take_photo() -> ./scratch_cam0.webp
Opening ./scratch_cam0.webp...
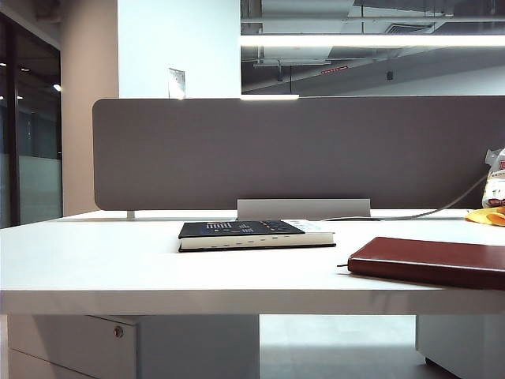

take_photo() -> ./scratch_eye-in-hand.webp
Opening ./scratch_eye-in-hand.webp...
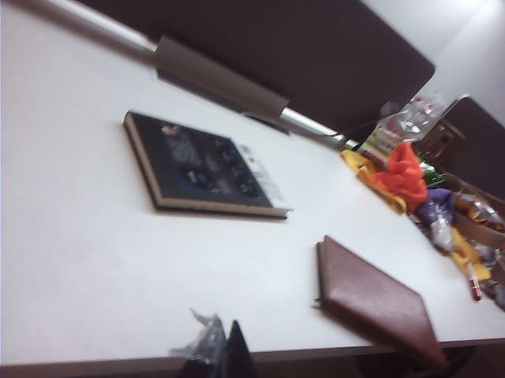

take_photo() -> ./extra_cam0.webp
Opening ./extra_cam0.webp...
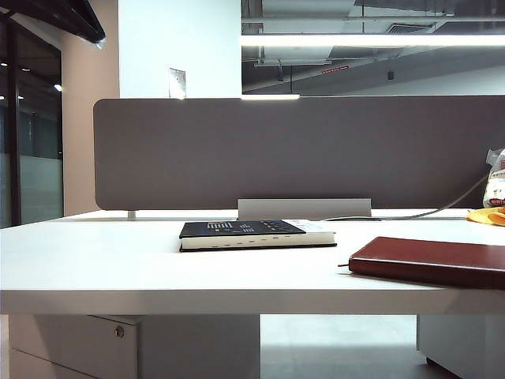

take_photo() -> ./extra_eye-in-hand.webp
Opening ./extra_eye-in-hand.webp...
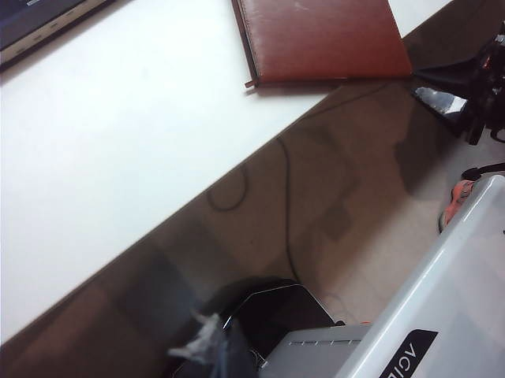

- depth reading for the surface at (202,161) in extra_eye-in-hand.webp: 0.350 meters
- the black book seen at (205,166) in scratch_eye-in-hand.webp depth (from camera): 0.536 meters
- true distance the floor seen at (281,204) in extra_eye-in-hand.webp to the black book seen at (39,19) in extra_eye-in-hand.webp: 0.951 meters
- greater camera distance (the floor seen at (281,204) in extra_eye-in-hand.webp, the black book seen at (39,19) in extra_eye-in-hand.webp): The floor
